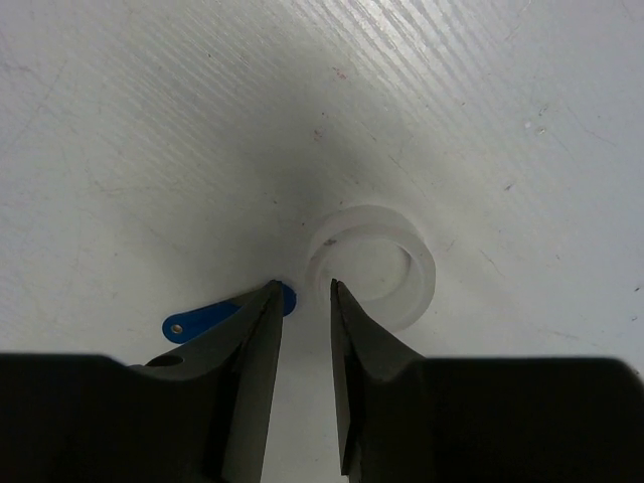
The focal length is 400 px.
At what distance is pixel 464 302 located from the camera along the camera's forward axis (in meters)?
0.177

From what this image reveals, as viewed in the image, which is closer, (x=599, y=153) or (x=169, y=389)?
(x=169, y=389)

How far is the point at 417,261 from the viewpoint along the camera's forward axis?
6.53 inches

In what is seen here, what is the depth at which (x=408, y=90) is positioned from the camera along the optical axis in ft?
0.451

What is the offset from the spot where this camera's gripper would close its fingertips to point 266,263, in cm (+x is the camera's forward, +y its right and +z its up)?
(1.8, -1.7, 1.0)

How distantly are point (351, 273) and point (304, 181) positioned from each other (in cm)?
4.5

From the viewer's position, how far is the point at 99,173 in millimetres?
150

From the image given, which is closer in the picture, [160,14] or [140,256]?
[160,14]

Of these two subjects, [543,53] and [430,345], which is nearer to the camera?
[543,53]

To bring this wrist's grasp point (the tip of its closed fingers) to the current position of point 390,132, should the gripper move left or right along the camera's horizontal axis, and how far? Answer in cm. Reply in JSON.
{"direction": "right", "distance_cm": 3.1}

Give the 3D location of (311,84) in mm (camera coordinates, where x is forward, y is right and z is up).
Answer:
(136, -4, 57)

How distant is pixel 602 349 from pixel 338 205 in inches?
5.87

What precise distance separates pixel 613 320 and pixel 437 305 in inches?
3.33

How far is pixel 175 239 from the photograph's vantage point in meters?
0.162

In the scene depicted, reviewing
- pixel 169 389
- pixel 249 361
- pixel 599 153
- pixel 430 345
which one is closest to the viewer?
pixel 169 389

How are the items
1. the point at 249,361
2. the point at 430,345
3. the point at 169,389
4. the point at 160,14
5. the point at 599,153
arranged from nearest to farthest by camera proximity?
the point at 169,389
the point at 249,361
the point at 160,14
the point at 599,153
the point at 430,345

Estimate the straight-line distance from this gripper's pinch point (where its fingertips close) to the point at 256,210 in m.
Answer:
0.038

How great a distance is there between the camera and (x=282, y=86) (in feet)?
0.448

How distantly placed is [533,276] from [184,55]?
16.4 centimetres

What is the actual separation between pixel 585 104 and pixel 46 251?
219 millimetres

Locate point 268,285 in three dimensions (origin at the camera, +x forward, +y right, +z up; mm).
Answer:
(137, -19, -13)

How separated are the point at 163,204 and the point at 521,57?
0.464ft

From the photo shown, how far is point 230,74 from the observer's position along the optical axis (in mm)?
135

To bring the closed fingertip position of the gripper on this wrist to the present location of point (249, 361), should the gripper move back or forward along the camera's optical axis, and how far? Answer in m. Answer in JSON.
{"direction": "back", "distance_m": 0.062}

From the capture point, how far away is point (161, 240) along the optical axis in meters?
0.163

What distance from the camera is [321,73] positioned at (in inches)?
5.32

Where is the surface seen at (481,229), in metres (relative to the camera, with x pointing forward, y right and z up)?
(0.161, 0.065, 0.007)
